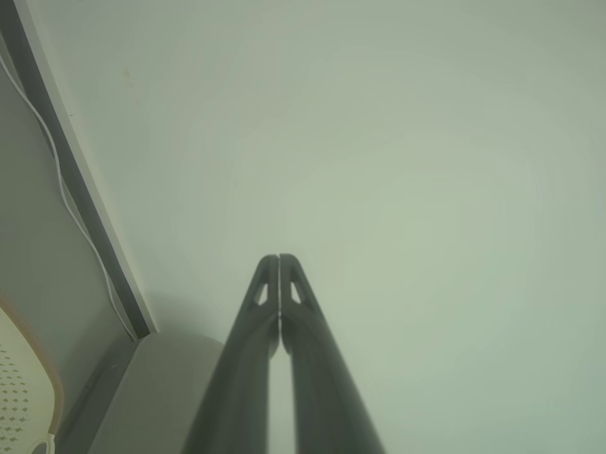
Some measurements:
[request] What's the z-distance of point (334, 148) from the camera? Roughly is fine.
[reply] About 0.64m.
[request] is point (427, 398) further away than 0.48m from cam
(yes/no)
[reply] Yes.
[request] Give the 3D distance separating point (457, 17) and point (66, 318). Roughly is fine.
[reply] About 0.96m.
